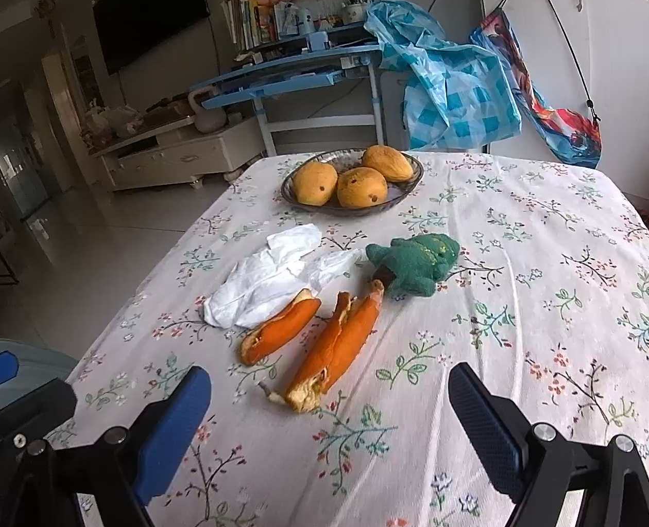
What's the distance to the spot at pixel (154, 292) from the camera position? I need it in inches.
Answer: 10.3 inches
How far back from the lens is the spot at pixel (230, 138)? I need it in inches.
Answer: 55.9 inches
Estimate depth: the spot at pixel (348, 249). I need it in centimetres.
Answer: 26.2 centimetres
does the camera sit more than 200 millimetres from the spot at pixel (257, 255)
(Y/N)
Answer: Y
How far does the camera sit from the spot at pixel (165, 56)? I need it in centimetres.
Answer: 158.0 centimetres
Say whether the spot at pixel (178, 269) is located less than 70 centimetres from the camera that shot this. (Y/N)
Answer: Y
